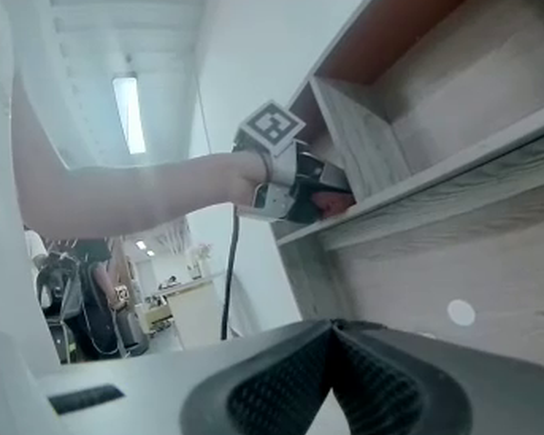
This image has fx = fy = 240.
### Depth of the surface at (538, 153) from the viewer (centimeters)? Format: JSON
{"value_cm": 16.1}

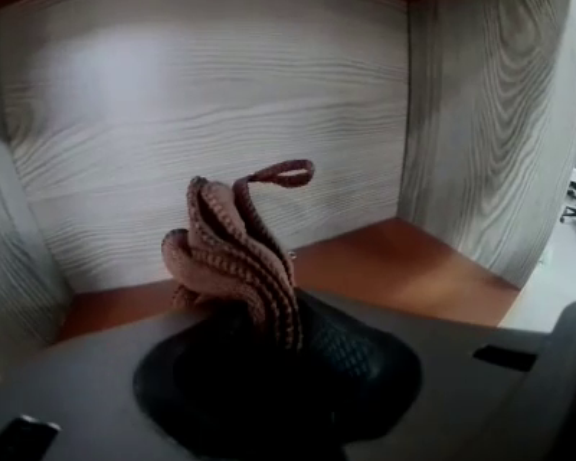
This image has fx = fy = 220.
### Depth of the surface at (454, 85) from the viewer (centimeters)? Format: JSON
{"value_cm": 11.8}

